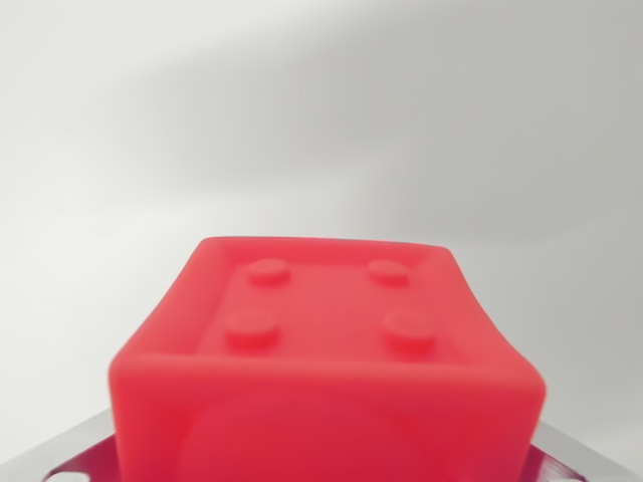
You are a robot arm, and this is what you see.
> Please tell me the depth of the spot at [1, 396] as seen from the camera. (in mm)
217
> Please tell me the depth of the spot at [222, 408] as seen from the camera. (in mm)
67
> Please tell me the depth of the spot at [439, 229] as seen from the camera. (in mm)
195
